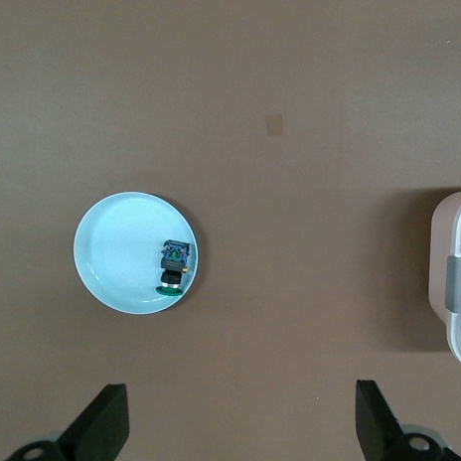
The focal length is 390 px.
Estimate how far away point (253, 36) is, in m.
0.525
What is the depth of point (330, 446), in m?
0.632
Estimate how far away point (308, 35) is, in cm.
52.4
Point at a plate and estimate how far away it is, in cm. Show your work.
Location: (122, 232)
Edge pixels: (74, 252), (197, 252)
Size in pixels = 197 − 74 = 123 px
Actual size ≈ 18.3 cm
Distance = focal length × actual size / size in pixels = 390 × 18.3 / 123 = 58.0 cm
